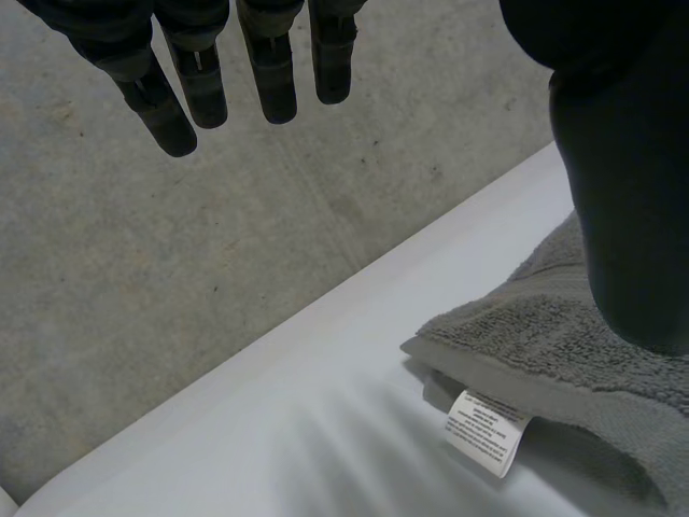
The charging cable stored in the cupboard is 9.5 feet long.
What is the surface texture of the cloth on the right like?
Fuzzy, looped terry pile
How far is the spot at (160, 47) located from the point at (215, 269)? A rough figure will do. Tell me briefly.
I get 324 millimetres.
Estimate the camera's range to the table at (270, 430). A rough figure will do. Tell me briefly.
That's 343 millimetres.
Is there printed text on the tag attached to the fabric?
Yes, the tag has small lines of printed text.
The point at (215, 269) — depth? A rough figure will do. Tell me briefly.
Somewhere near 628 millimetres.
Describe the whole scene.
A grey towel with a printed white tag lies on a smooth white surface at the lower right. Beyond the edge of that surface is a mottled grey concrete floor. Black robotic fingers reach in from the top, and a larger black digit comes down on the right.
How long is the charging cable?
The charging cable is 9.5 feet long.
